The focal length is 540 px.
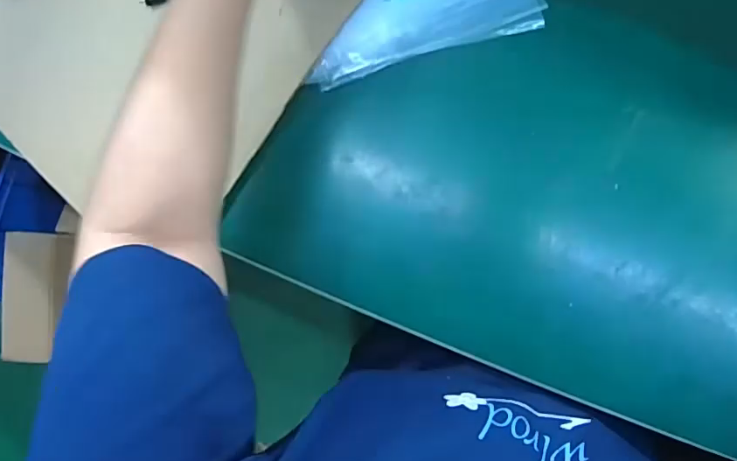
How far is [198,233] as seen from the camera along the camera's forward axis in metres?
0.296

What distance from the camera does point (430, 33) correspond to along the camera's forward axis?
1.257 ft

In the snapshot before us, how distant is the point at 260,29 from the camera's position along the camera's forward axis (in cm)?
41.0

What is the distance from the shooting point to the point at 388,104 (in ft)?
1.263

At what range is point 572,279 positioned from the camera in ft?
1.157

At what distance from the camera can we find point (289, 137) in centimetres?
39.6

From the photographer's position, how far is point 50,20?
19.23 inches

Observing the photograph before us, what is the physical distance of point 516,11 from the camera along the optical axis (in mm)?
376

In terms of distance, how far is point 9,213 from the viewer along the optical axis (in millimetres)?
1079
